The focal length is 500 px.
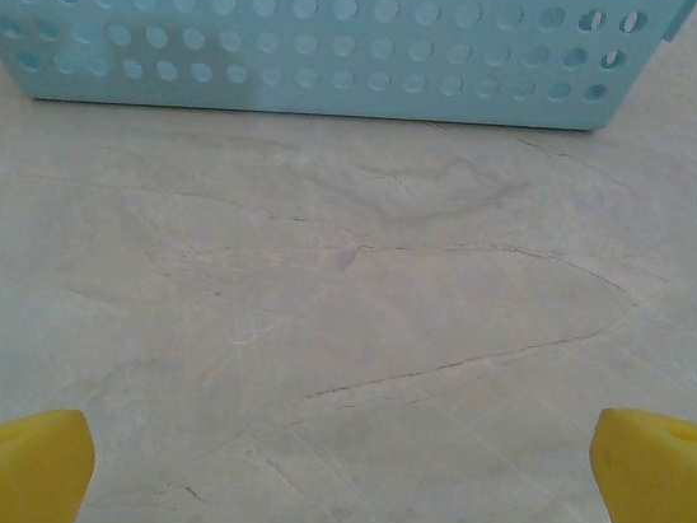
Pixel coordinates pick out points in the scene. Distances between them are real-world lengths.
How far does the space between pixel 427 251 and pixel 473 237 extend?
0.02 meters

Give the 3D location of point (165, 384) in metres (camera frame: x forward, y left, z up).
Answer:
(0.150, 0.055, -0.037)

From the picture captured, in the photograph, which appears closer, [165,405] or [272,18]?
[165,405]

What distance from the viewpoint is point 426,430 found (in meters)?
0.15

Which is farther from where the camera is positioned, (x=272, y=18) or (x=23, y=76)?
(x=23, y=76)

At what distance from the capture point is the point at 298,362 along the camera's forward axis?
157mm

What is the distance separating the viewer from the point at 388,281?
176mm

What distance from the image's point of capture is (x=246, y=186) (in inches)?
7.84

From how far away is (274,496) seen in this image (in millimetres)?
134

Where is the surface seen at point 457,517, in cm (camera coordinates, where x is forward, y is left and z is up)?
(13.4, -2.9, -6.8)

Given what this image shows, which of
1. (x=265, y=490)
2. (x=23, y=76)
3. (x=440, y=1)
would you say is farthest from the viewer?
(x=23, y=76)

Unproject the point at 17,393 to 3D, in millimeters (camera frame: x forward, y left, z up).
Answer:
(146, 99, -39)

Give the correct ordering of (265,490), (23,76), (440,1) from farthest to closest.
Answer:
(23,76), (440,1), (265,490)

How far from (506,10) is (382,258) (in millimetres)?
99

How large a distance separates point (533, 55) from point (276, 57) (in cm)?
10.0

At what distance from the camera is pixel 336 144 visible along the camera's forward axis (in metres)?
0.22

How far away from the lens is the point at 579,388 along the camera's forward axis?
0.16 metres

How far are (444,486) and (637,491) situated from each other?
0.06 meters

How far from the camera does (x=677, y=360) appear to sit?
163mm

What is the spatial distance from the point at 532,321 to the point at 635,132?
0.12m

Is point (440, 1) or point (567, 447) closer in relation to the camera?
point (567, 447)

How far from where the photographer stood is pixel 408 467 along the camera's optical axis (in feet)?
0.46

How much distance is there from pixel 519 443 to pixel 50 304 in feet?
0.51
